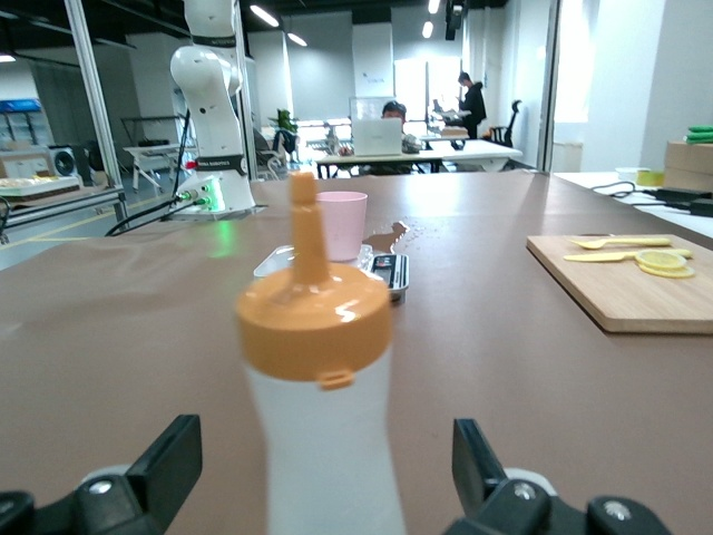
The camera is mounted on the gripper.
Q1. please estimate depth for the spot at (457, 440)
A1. It's roughly 140 mm from the lens.

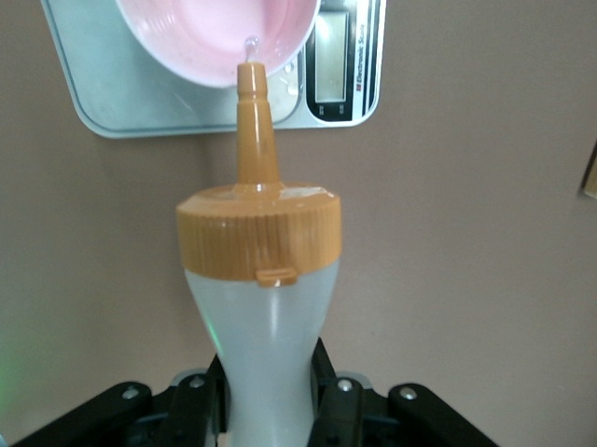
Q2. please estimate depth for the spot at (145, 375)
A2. It's roughly 392 mm from the lens.

